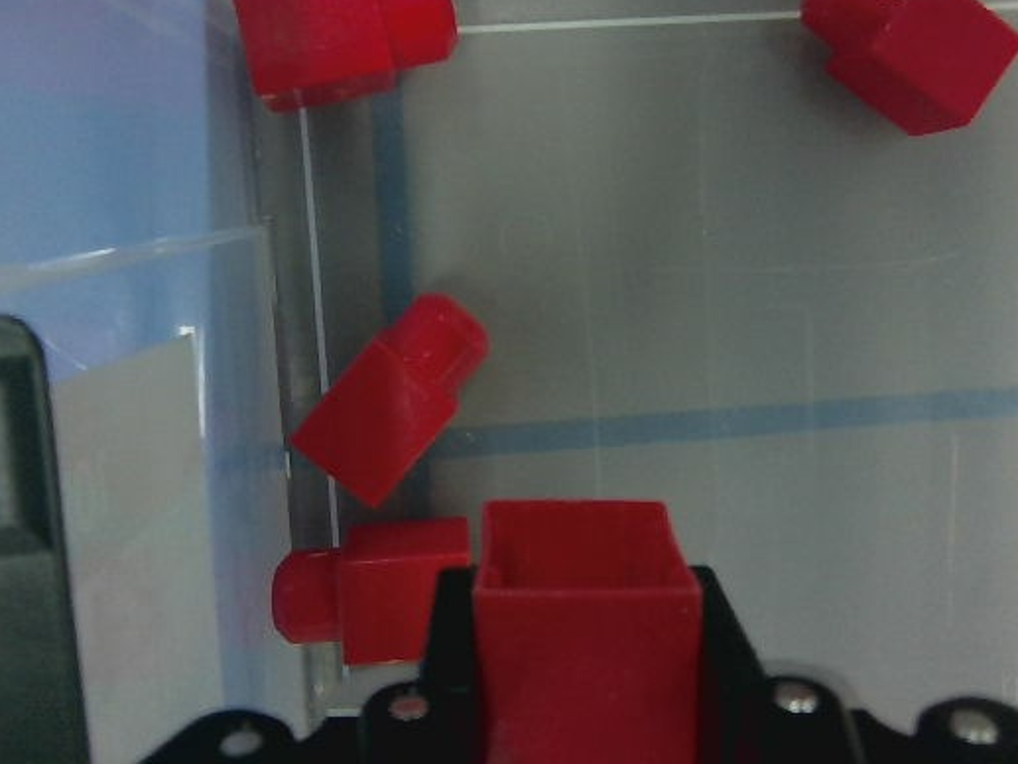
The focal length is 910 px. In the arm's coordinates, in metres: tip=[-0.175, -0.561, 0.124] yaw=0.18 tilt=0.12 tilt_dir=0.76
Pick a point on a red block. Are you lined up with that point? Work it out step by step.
Red block: pixel (577, 605)
Spot straight below the gripper: (574, 622)
Offset right in the picture ≈ -0.004 m
Offset up in the picture ≈ 0.014 m
Picture right, in the arm's axes = (cos(yaw), sin(yaw)) = (cos(0.18), sin(0.18)) = (0.984, 0.179)
Picture up, in the arm's axes = (-sin(yaw), cos(yaw)) = (-0.179, 0.984)
Move = offset right * picture right + offset up * picture up = -0.004 * (0.984, 0.179) + 0.014 * (-0.179, 0.984) = (-0.006, 0.013) m
Goal = tip + move = (-0.175, -0.561) + (-0.006, 0.013) = (-0.181, -0.548) m
Length of the move = sqrt((-0.006)^2 + 0.013^2) = 0.014 m
Lined up (within 0.02 m)? 0.014 < 0.02, so yes
